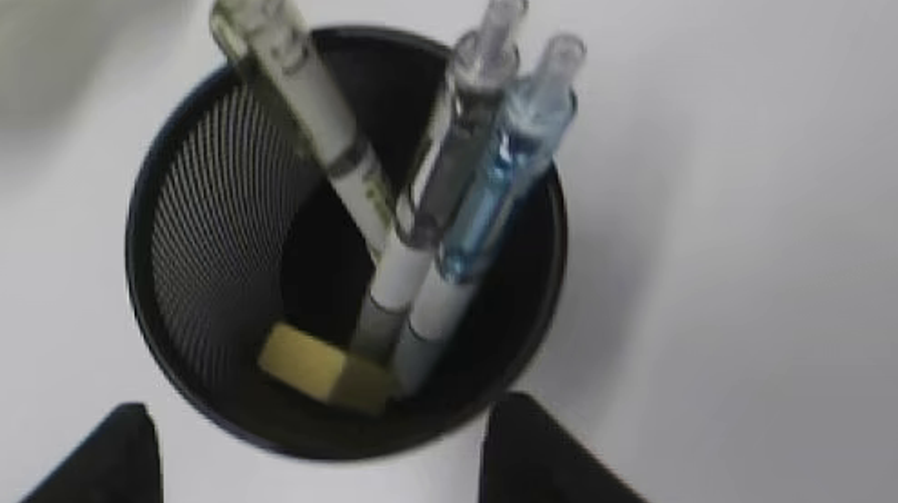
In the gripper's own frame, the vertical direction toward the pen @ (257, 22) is up.
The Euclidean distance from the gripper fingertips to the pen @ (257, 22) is 3.0 in.
